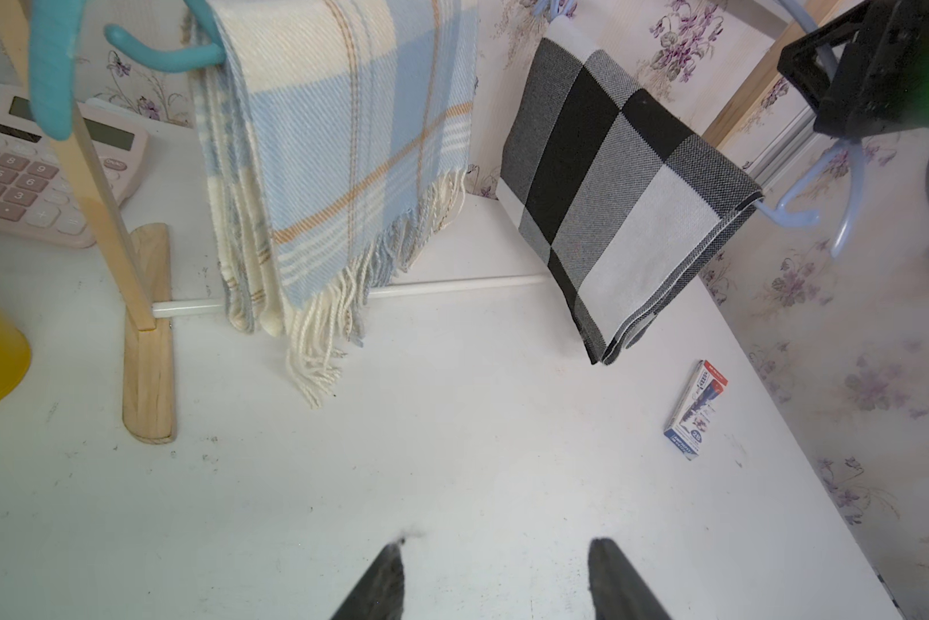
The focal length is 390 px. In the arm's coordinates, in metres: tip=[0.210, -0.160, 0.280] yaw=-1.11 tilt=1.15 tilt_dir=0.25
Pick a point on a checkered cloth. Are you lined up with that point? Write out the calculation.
Checkered cloth: pixel (625, 199)
Spot straight below the gripper: (356, 615)
Gap right in the image ~ 0.165 m
Gap up in the image ~ 0.314 m
Image right, in the arm's axes = (cos(yaw), sin(yaw)) = (cos(-1.11), sin(-1.11)) = (0.445, -0.896)
Image up, in the arm's axes = (-sin(yaw), cos(yaw)) = (0.896, 0.445)
Move = gap right * image right + gap up * image up = 0.165 * (0.445, -0.896) + 0.314 * (0.896, 0.445) = (0.355, -0.008) m
Target = tip + move = (0.210, -0.160) + (0.355, -0.008) = (0.565, -0.168) m
Length of the move = sqrt(0.355**2 + (-0.008)**2) = 0.355 m
Lined up (within 0.02 m)? 0.355 >= 0.02, so no
